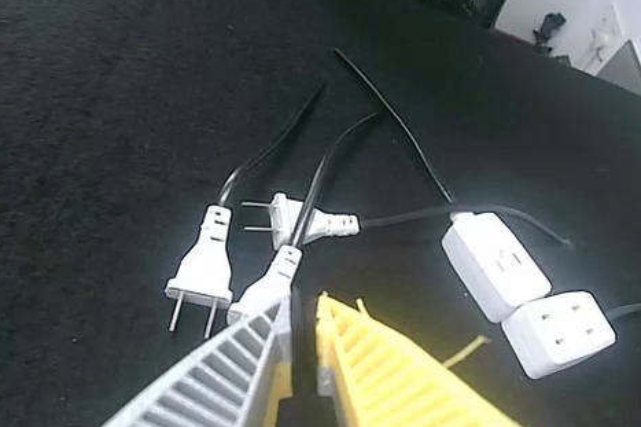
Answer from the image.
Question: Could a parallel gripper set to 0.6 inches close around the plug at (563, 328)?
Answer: no

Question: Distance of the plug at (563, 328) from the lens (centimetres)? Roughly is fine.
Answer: Around 27 centimetres.

